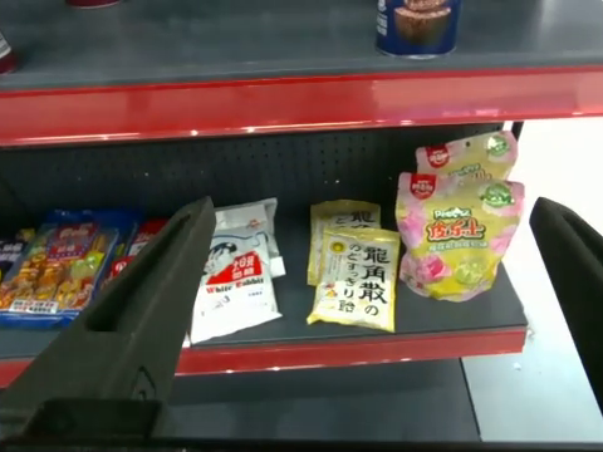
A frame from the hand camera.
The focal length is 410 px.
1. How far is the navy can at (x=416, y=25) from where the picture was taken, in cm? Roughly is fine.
31cm
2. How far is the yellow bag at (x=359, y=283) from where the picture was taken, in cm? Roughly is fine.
66cm
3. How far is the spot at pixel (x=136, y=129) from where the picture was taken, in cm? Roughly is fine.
35cm
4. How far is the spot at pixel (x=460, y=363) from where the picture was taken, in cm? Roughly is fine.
98cm
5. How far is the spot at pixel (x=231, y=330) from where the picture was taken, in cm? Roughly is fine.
64cm
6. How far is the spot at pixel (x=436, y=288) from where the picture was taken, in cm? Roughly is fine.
63cm
